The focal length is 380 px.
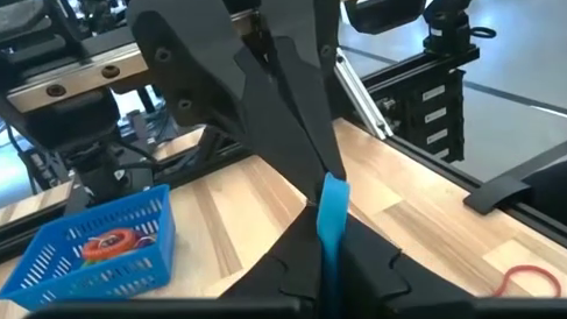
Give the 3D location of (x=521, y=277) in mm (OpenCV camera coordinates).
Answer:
(179, 89, 279)

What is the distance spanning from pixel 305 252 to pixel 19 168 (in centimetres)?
394.5

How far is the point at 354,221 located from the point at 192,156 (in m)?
0.488

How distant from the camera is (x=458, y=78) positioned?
64.0cm

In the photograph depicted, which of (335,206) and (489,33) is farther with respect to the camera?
(489,33)

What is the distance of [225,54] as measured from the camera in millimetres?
120

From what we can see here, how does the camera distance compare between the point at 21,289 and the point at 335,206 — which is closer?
the point at 335,206

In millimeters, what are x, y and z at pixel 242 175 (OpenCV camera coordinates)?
(-56, 22, 526)

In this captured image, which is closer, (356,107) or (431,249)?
(431,249)

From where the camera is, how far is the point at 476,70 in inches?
104.12

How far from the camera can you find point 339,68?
0.541 meters

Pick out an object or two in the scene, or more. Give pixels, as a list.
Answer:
- blue rubber band [331,213]

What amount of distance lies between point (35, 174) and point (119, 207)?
7.153 feet

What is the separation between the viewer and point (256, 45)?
14.8 cm

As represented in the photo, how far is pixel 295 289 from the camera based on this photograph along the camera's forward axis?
61 millimetres

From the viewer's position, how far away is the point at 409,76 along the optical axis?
24.19 inches

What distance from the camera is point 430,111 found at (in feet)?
2.116

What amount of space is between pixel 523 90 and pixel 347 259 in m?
2.637
